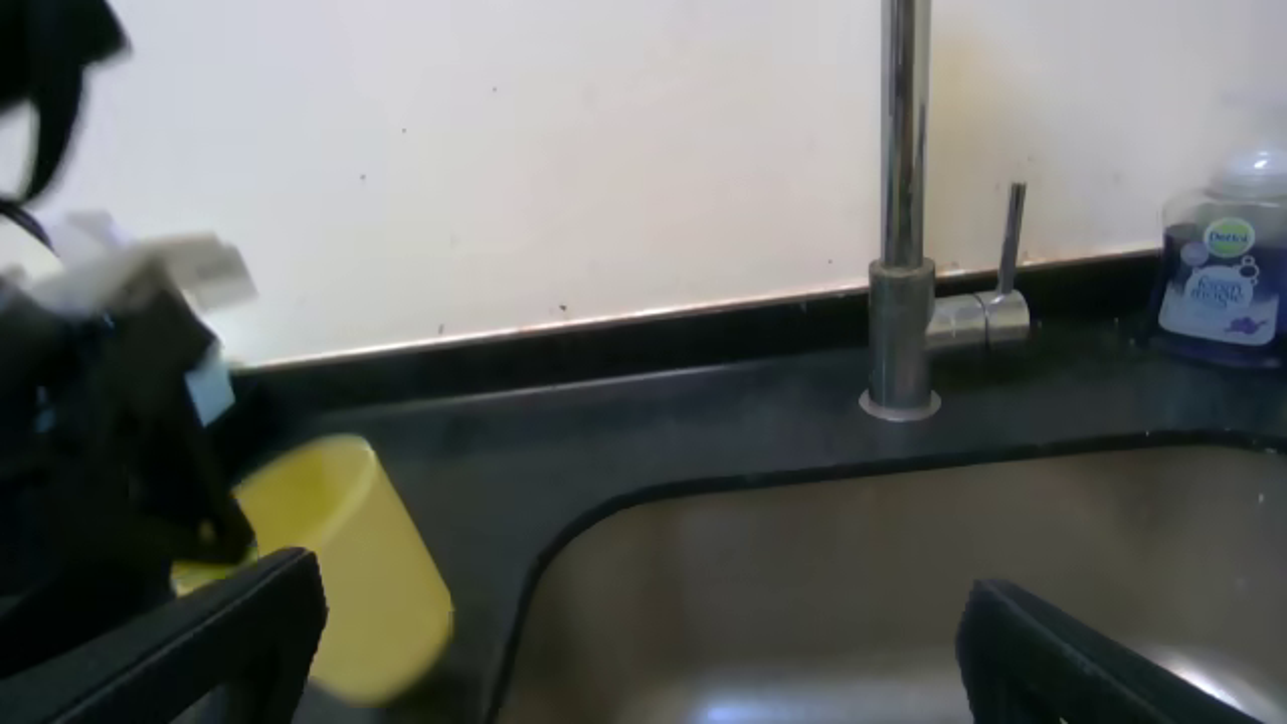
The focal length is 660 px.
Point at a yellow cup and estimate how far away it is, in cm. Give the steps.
Pixel: (318, 501)
Edges: (302, 448), (401, 688)
Size in pixels = √((401 − 302)² + (688 − 448)²) = 260 px
Real size ≈ 10.7 cm
Depth = focal length × real size ÷ size in pixels = 660 × 10.7 ÷ 260 = 27.2 cm
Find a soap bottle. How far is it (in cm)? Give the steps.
Pixel: (1217, 318)
Edges: (1218, 167), (1218, 363)
Size in pixels = 363 − 167 = 196 px
Real size ≈ 11.7 cm
Depth = focal length × real size ÷ size in pixels = 660 × 11.7 ÷ 196 = 39.4 cm
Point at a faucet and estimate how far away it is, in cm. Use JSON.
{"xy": [922, 324], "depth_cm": 37.2}
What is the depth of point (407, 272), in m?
0.492
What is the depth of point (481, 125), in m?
0.443
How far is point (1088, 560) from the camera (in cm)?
38.3
